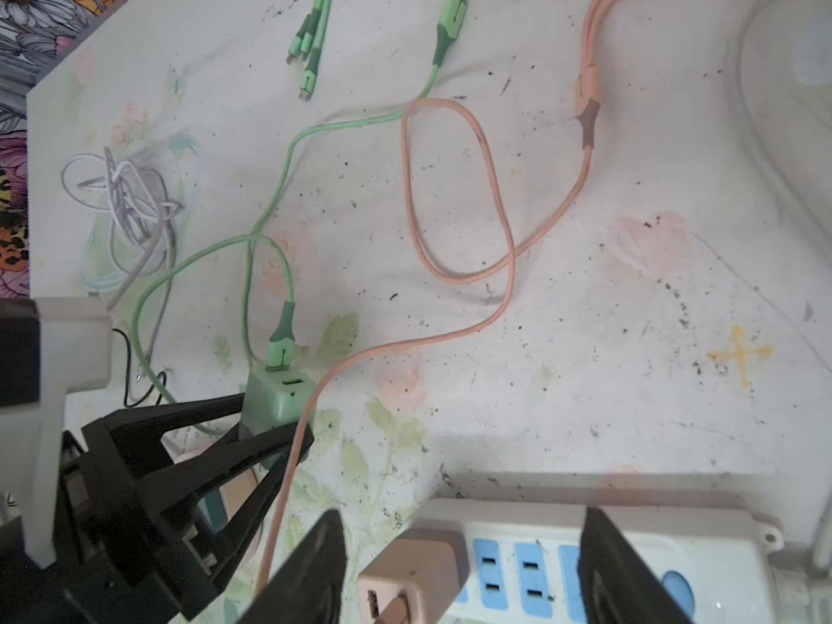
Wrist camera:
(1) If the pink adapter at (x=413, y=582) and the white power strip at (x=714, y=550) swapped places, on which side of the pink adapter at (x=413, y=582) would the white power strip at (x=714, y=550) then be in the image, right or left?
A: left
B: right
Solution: A
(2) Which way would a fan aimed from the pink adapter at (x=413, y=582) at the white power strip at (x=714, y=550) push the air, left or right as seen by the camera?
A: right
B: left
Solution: A
